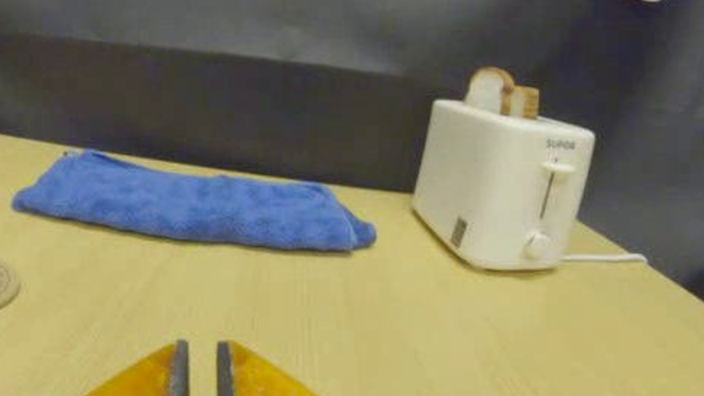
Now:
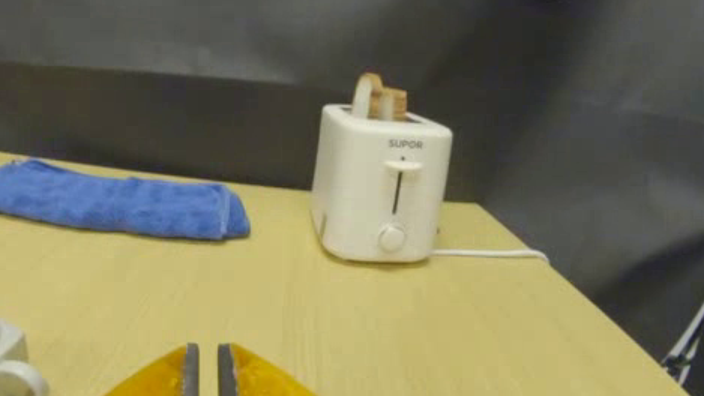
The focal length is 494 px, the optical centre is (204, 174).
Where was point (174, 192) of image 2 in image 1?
[274, 194]
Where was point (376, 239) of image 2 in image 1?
[521, 246]
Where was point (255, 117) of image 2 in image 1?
[348, 110]
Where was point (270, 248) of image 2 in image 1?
[397, 258]
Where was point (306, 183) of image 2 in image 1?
[408, 185]
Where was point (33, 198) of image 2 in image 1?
[116, 202]
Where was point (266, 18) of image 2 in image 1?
[365, 3]
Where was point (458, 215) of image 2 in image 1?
hidden
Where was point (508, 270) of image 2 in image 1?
[624, 279]
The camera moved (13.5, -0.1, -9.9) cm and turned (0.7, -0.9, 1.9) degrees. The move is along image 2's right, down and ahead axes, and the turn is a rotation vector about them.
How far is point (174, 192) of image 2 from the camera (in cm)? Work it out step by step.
Same point in image 1: (274, 194)
Lens distortion: small
With the camera's turn undone = (274, 194) rotated by (-0.7, 0.9, -1.9) degrees = (283, 198)
Parallax in x = 283 - 174 = 109 px
Pixels from centre = 283 - 204 = 79 px
Depth = (focal length * move right - pixels from centre * move ahead) / parallax = (494 * 13.5 - 79 * (-9.9)) / 109 = (6669 - (-782.1)) / 109 = 7451.1 / 109 = 68.4 cm
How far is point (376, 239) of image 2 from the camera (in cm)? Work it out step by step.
Same point in image 1: (521, 246)
Lens distortion: too large to triangulate
Estimated depth ~ 50.0 cm
